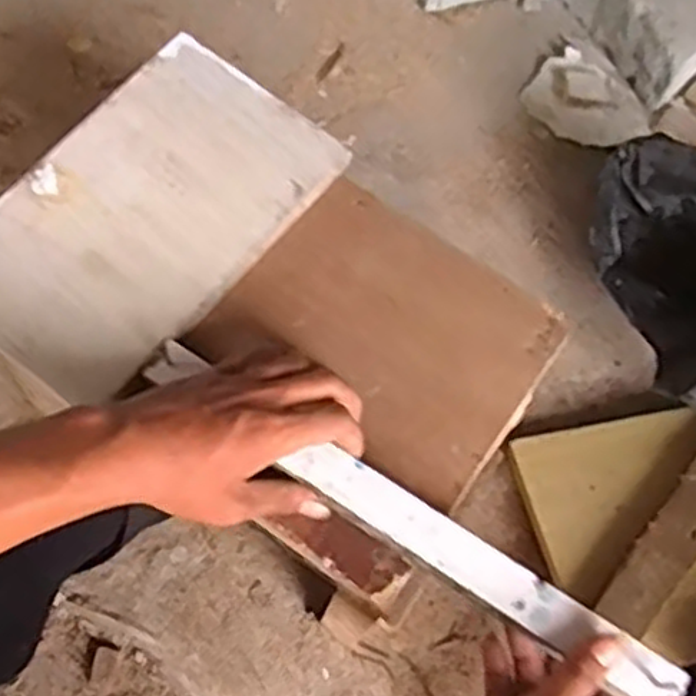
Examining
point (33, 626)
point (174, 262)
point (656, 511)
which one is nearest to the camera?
point (174, 262)

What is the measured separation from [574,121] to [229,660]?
0.597 metres

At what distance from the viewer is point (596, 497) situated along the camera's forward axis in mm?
742

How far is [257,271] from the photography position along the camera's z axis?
59.1 cm

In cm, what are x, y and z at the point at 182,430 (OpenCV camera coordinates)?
(-8.6, 4.3, 46.8)

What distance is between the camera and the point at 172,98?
62.6 cm

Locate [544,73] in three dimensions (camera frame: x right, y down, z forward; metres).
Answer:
(0.187, -0.262, 0.938)

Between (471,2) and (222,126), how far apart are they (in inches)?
17.66

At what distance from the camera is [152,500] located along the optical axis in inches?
18.14

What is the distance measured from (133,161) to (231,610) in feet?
1.164

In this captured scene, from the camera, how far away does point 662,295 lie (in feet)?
2.787

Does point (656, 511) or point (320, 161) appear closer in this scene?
point (320, 161)

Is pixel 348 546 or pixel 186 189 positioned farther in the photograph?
pixel 186 189

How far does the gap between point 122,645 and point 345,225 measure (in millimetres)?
383

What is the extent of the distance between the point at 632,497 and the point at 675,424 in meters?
0.079

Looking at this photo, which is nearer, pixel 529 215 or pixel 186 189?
pixel 186 189

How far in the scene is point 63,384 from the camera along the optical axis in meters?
0.540

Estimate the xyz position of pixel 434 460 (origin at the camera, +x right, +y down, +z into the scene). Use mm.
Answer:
(51, 68, 551)

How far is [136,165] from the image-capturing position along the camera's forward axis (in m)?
0.597

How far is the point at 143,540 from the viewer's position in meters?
0.731

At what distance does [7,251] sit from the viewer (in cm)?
56.6

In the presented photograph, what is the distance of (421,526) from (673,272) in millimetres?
463

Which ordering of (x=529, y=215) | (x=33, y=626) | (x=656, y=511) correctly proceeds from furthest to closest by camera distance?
(x=529, y=215) → (x=656, y=511) → (x=33, y=626)
